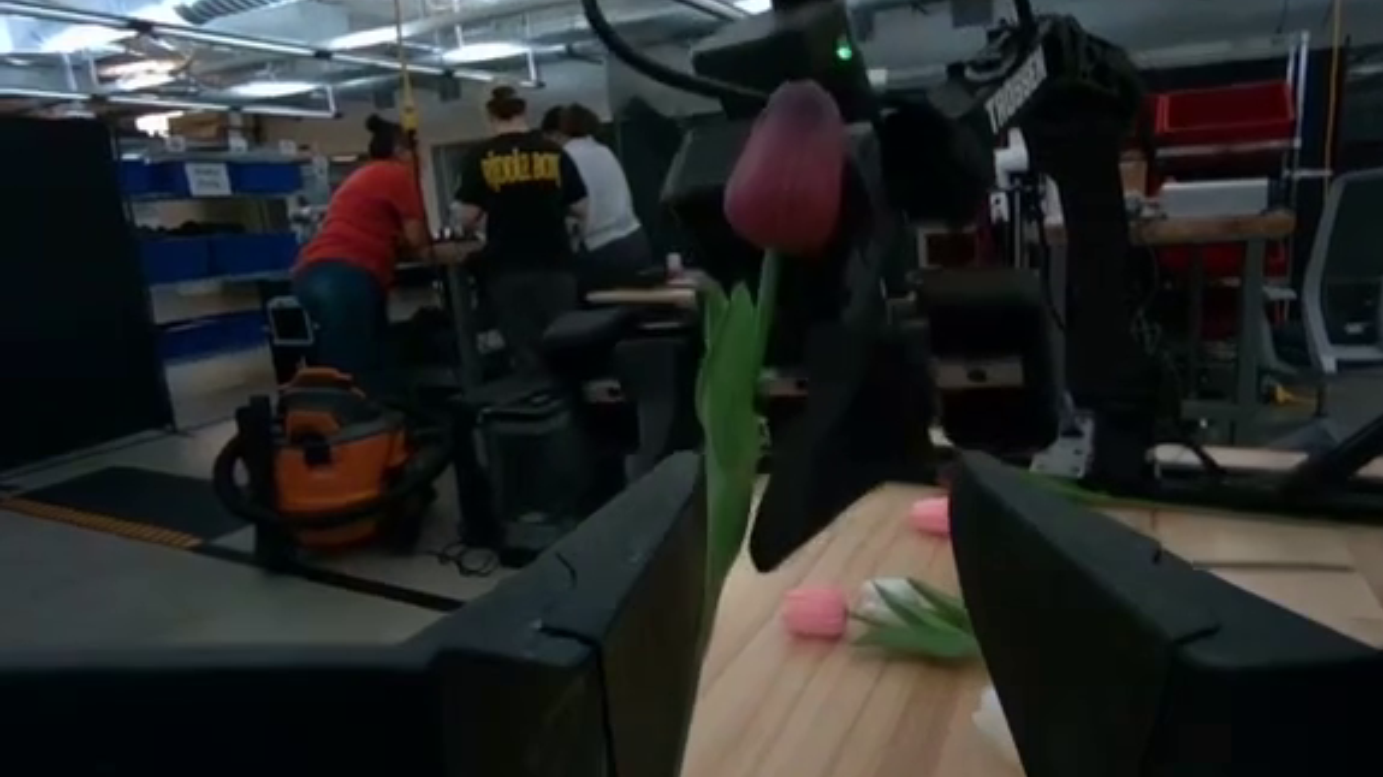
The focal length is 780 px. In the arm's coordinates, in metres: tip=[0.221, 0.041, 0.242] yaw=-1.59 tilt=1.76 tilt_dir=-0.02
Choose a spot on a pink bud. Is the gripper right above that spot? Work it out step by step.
Pink bud: at (787, 171)
Where the gripper would land: below the picture
Gap right in the picture: about -0.006 m
Gap up in the picture: about 0.138 m
Picture right, in the arm's axes = (cos(yaw), sin(yaw)) = (cos(-1.59), sin(-1.59)) = (-0.019, -1.000)
Picture up, in the arm's axes = (-sin(yaw), cos(yaw)) = (1.000, -0.019)
Move = gap right * picture right + gap up * picture up = -0.006 * (-0.019, -1.000) + 0.138 * (1.000, -0.019) = (0.138, 0.003) m
Goal = tip + move = (0.221, 0.041) + (0.138, 0.003) = (0.359, 0.044) m
Distance to move = sqrt(0.138^2 + 0.003^2) = 0.138 m
Lined up (within 0.02 m)? 0.138 >= 0.02, so no
